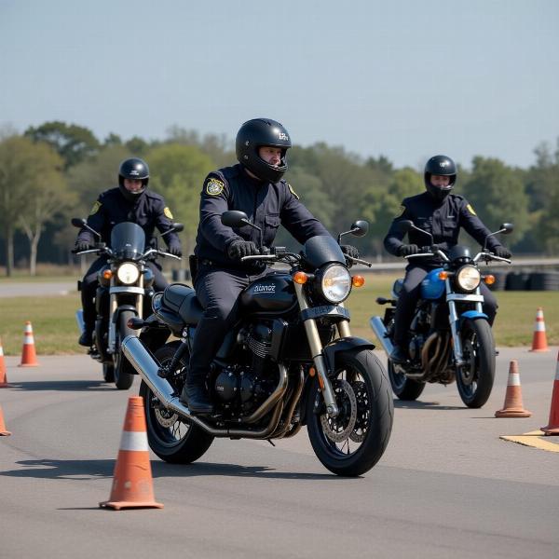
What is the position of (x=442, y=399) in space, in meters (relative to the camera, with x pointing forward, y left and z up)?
(13.77, -1.66, -1.22)

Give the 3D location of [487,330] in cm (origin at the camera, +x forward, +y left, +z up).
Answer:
(1227, -190, -46)

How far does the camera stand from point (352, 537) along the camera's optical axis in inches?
247

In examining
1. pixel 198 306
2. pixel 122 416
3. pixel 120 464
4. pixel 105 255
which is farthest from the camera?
pixel 105 255

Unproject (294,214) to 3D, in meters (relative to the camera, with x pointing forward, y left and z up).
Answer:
(9.14, -0.10, 0.44)

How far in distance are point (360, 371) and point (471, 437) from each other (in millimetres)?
2701

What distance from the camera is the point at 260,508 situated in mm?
7086

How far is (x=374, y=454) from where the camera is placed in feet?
25.8

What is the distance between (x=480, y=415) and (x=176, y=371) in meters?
3.71

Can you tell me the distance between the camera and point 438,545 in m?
6.07

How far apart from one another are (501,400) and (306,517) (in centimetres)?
681

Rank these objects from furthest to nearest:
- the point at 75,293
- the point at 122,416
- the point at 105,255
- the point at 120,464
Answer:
the point at 75,293 → the point at 105,255 → the point at 122,416 → the point at 120,464

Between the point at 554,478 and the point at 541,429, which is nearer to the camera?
the point at 554,478

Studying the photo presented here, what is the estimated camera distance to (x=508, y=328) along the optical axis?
1024 inches

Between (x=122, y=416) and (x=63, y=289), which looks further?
(x=63, y=289)

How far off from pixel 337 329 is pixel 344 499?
1.30 meters

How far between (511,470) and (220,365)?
1.95 meters

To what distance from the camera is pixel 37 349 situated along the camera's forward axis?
21.1m

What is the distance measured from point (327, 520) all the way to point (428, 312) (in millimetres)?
6729

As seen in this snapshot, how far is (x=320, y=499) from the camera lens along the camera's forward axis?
289 inches

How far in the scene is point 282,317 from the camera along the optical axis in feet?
27.4

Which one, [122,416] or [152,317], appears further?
[122,416]

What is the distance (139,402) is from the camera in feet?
23.1
